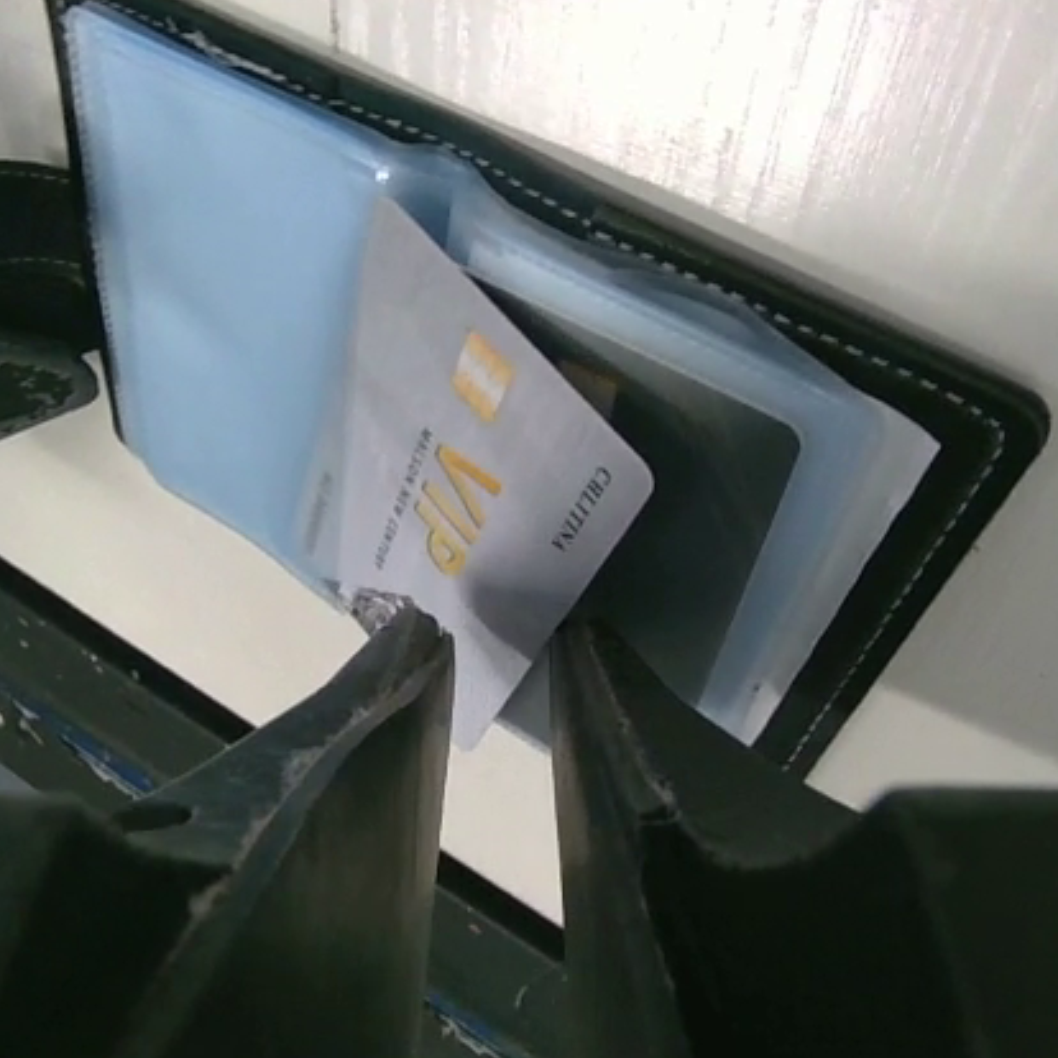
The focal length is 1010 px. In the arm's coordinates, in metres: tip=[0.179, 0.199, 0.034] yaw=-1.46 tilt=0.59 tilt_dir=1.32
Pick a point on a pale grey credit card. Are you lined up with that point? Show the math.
Pale grey credit card: pixel (484, 491)
Spot straight below the gripper: (498, 621)
Error right in the image ≈ -0.004 m
Error up in the image ≈ 0.022 m
Image right, in the arm's axes = (cos(yaw), sin(yaw)) = (cos(-1.46), sin(-1.46)) = (0.111, -0.994)
Image up, in the arm's axes = (-sin(yaw), cos(yaw)) = (0.994, 0.111)
Move = error right × image right + error up × image up = -0.004 × (0.111, -0.994) + 0.022 × (0.994, 0.111) = (0.021, 0.006) m
Target = tip + move = (0.179, 0.199) + (0.021, 0.006) = (0.200, 0.205) m
Length of the move = √(0.021² + 0.006²) = 0.022 m
Lined up (within 0.02 m)? 0.022 ≥ 0.02, so no
